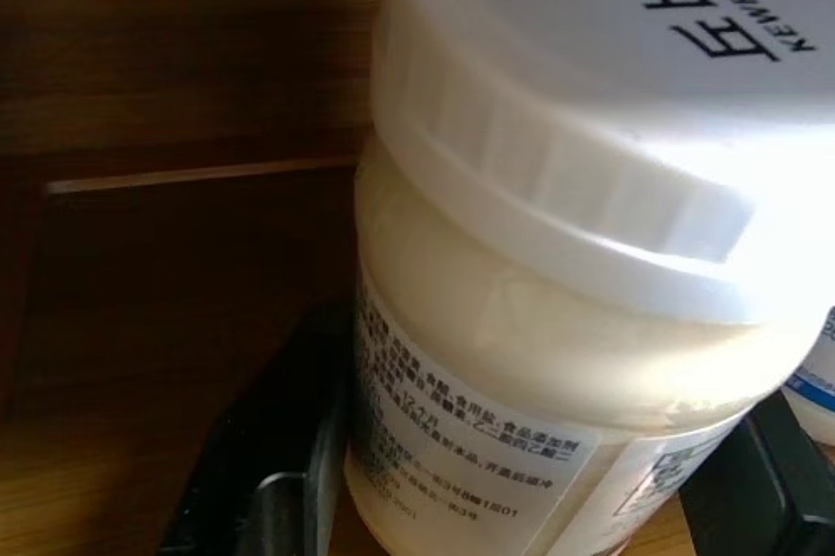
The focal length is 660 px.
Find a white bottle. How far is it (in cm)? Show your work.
Location: (635, 17)
Edge pixels: (373, 49), (773, 387)
Span in the image = sqrt((773 - 373)**2 + (387 - 49)**2) = 524 px
True span ~ 4.9 cm
Distance = focal length * true span / span in the image = 660 * 4.9 / 524 = 6.2 cm
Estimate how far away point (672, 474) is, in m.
0.07
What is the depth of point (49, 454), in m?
0.11
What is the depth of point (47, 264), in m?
0.14
